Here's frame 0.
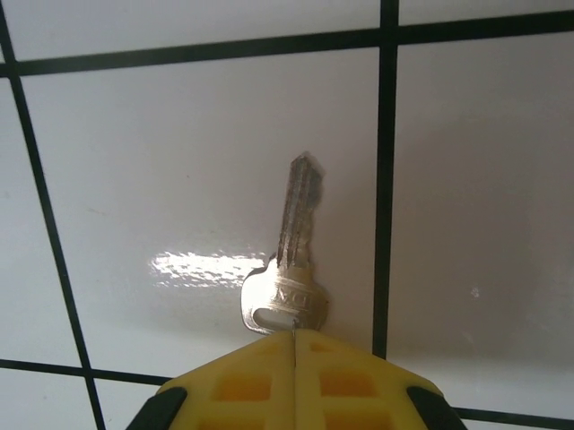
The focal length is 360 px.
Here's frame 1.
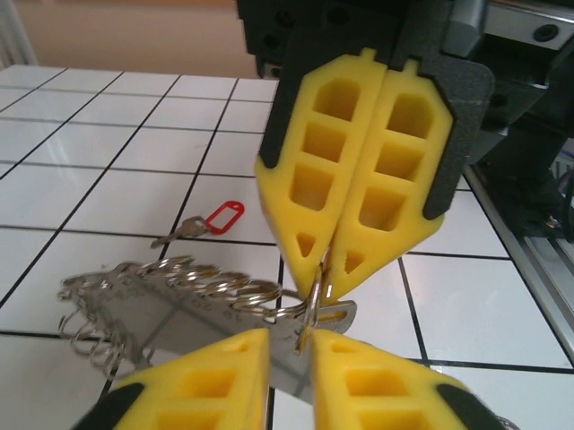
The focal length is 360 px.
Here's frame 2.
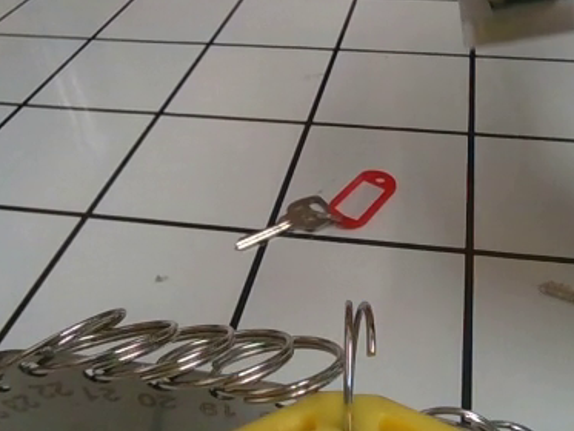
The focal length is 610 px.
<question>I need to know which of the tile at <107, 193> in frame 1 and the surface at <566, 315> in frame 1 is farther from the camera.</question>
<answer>Comparing the surface at <566, 315> in frame 1 and the tile at <107, 193> in frame 1, the more distant object is the tile at <107, 193> in frame 1.</answer>
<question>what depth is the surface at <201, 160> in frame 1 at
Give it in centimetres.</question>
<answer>The range from the camera to the surface at <201, 160> in frame 1 is 40.9 centimeters.</answer>
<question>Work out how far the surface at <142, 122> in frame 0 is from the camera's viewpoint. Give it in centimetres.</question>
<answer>In camera coordinates, the surface at <142, 122> in frame 0 has a depth of 9.4 centimeters.</answer>
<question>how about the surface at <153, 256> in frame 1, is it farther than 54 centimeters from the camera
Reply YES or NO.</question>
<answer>NO</answer>
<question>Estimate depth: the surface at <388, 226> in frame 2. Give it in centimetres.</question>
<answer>The estimated depth of the surface at <388, 226> in frame 2 from the camera is 30.5 centimeters.</answer>
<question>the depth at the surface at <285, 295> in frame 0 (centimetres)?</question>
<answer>The scene depth at the surface at <285, 295> in frame 0 is 10.0 centimeters.</answer>
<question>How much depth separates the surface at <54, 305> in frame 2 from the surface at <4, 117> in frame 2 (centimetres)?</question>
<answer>The surface at <4, 117> in frame 2 sits deeper in the scene than the surface at <54, 305> in frame 2, by 13.0 centimeters.</answer>
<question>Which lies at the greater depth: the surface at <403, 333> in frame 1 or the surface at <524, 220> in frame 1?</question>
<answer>Between the surface at <403, 333> in frame 1 and the surface at <524, 220> in frame 1, the one lying at greater depth is the surface at <524, 220> in frame 1.</answer>
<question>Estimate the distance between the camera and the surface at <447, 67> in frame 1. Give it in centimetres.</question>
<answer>The distance from the camera to the surface at <447, 67> in frame 1 comes out to 8.9 centimeters.</answer>
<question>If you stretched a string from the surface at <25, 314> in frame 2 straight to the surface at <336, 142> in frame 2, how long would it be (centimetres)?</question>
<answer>The straight-line distance between the surface at <25, 314> in frame 2 and the surface at <336, 142> in frame 2 is 18.9 centimeters.</answer>
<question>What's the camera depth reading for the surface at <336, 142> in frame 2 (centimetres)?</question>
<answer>The distance from the camera to the surface at <336, 142> in frame 2 comes out to 36.5 centimeters.</answer>
